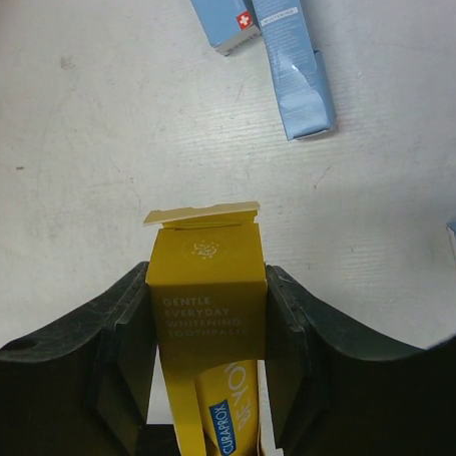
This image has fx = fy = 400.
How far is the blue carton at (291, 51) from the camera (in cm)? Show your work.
Real size: about 3.0 cm
Edge pixels: (269, 57), (312, 47)
Apparent size = sqrt((312 - 269)^2 + (57 - 47)^2) = 44 px
Depth = focal length * real size / apparent size = 400 * 3.0 / 44 = 27.3 cm
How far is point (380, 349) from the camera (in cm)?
6.7
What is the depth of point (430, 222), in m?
0.294
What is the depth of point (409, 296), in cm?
30.8
